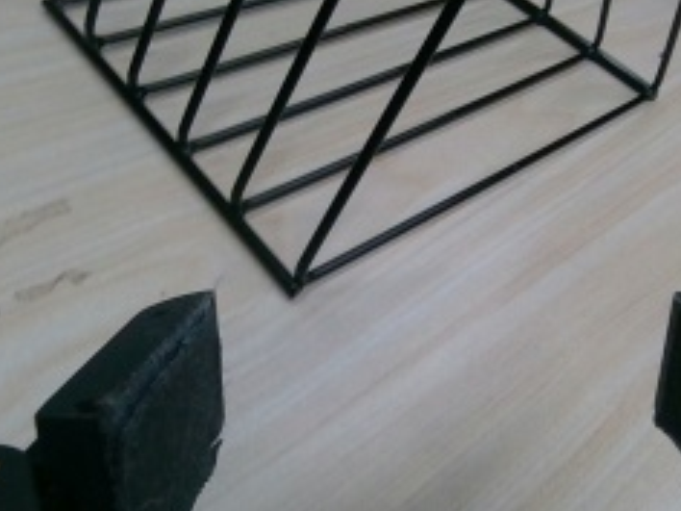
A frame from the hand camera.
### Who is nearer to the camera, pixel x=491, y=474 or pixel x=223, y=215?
Pixel x=491, y=474

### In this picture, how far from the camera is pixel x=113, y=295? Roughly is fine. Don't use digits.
Eighteen centimetres

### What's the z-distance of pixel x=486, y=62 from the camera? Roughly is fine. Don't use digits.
Twenty-seven centimetres

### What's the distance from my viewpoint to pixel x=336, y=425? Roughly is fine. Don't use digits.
Sixteen centimetres

